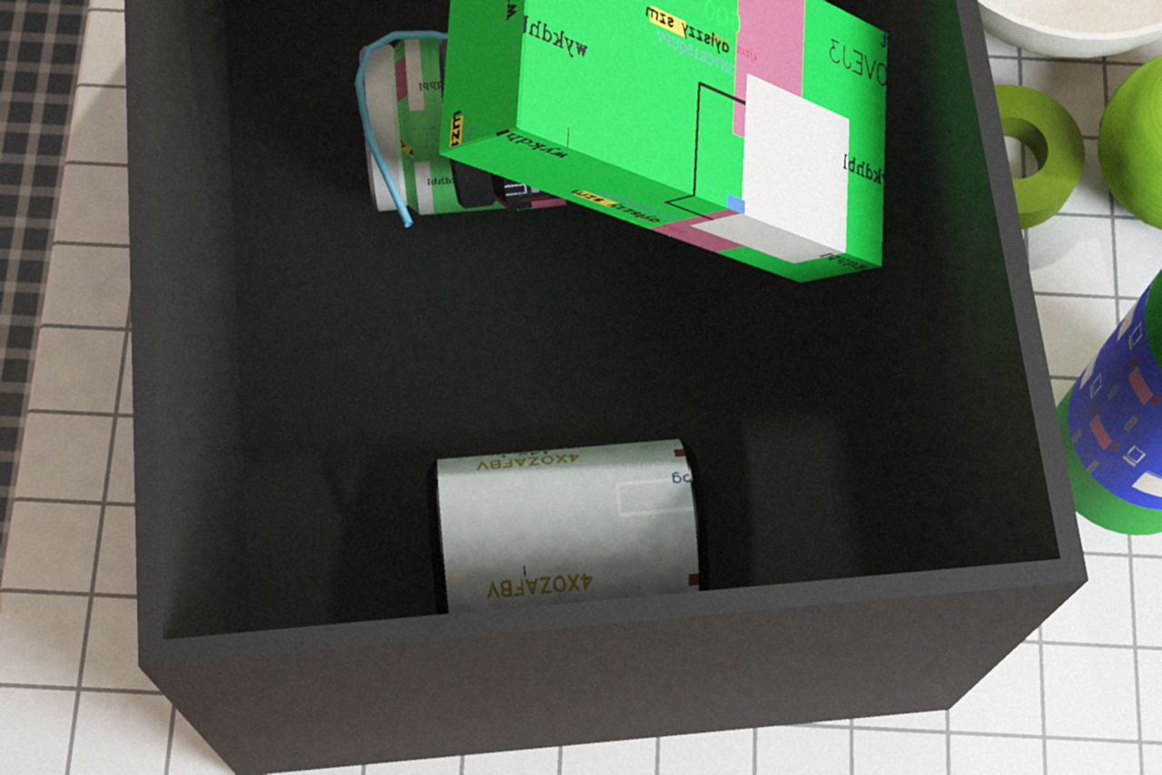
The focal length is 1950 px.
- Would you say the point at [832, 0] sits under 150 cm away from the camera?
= yep
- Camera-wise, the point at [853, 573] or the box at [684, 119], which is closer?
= box at [684, 119]
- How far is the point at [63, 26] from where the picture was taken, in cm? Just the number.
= 176.7
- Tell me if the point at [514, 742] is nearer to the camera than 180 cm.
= yep
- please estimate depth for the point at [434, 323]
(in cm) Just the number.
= 87.9
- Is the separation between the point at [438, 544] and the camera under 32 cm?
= nope
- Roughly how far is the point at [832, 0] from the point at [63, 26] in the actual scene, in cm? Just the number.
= 104.9
